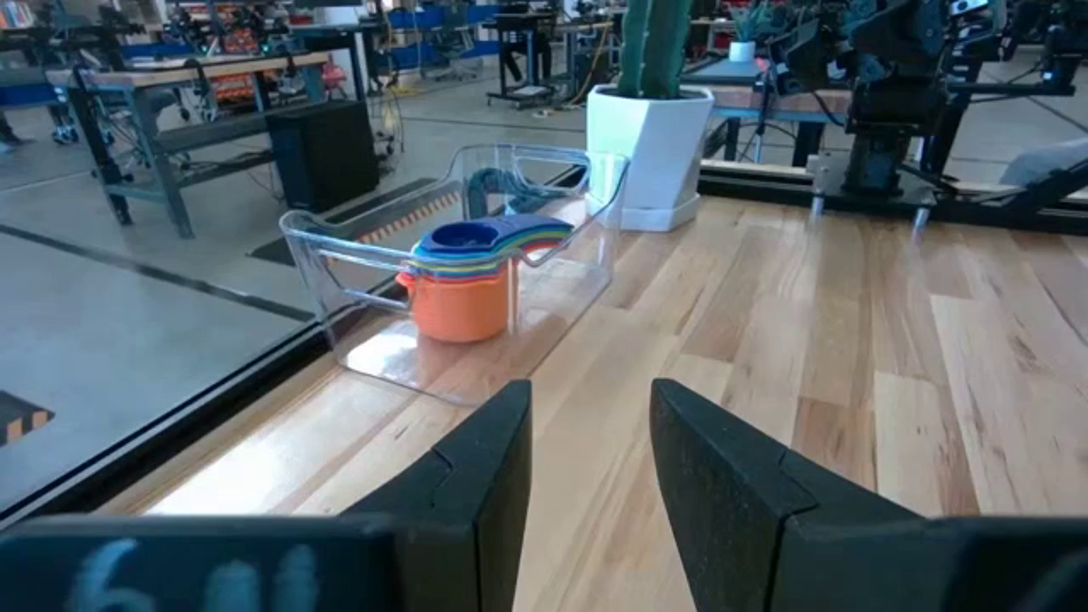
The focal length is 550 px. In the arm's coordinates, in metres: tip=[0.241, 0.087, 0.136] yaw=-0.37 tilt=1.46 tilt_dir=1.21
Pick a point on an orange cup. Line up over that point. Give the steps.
Orange cup: at (459, 308)
Spot straight below the gripper: below the picture
Gap right in the picture ~ -0.077 m
Gap up in the picture ~ 0.257 m
Picture right, in the arm's axes = (cos(yaw), sin(yaw)) = (cos(-0.37), sin(-0.37)) = (0.932, -0.362)
Picture up, in the arm's axes = (-sin(yaw), cos(yaw)) = (0.362, 0.932)
Move = gap right * picture right + gap up * picture up = -0.077 * (0.932, -0.362) + 0.257 * (0.362, 0.932) = (0.021, 0.267) m
New position = tip + move = (0.241, 0.087) + (0.021, 0.267) = (0.262, 0.354) m
Length of the move = sqrt(0.021**2 + 0.267**2) = 0.268 m
Lined up before moving (within 0.02 m)? 0.268 >= 0.02, so no
